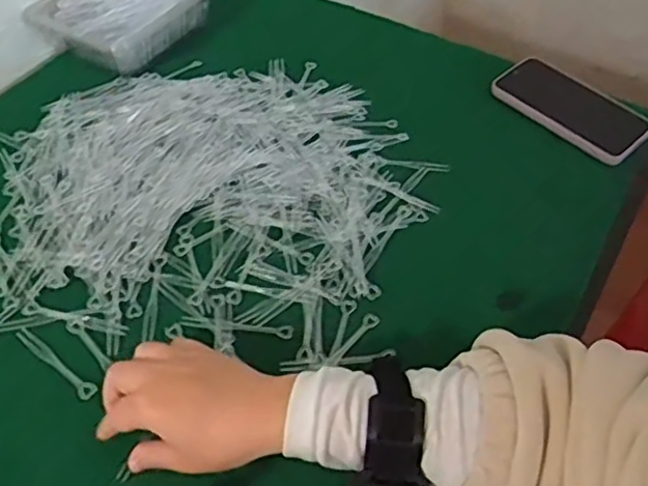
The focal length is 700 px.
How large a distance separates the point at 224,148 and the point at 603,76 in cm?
129.9

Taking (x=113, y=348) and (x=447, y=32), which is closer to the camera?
(x=113, y=348)

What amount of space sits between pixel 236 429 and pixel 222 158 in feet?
0.952

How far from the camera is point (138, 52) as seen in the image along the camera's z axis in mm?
724

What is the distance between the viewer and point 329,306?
55.8 cm

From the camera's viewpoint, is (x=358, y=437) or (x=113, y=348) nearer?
(x=358, y=437)

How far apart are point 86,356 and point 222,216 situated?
0.523ft

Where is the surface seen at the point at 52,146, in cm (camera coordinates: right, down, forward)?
(-25.2, -9.1, 67.8)

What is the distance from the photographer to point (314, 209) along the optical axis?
2.006ft

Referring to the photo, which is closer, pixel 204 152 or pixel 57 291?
pixel 57 291

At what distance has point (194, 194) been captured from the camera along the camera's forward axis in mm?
626

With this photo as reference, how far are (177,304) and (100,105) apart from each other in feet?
0.852

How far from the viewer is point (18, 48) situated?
746 mm

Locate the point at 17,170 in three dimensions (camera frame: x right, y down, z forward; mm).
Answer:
(-278, -67, 664)

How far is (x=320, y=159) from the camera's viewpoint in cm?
64.8

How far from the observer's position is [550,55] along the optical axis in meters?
1.708

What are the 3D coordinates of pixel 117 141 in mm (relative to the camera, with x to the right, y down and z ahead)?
(-191, -95, 672)

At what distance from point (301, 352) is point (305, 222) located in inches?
4.88

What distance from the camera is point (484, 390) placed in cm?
42.6

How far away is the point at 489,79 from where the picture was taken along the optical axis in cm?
70.8

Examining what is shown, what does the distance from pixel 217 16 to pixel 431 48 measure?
10.79 inches

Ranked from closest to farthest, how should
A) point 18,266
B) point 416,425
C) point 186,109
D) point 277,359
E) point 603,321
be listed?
point 416,425
point 277,359
point 18,266
point 186,109
point 603,321

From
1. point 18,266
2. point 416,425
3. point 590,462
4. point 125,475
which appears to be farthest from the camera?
point 18,266
